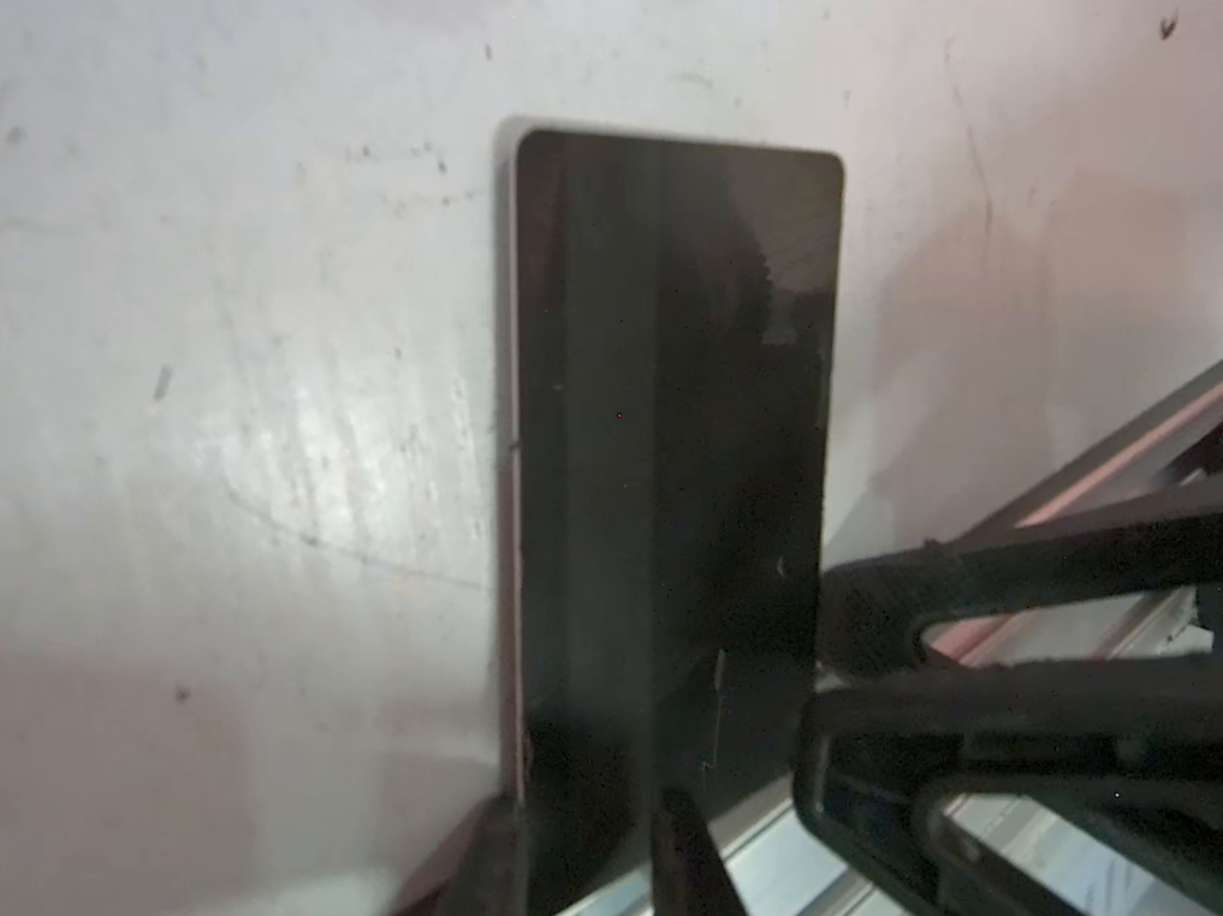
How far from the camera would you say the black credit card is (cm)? It's 9.8 cm away.
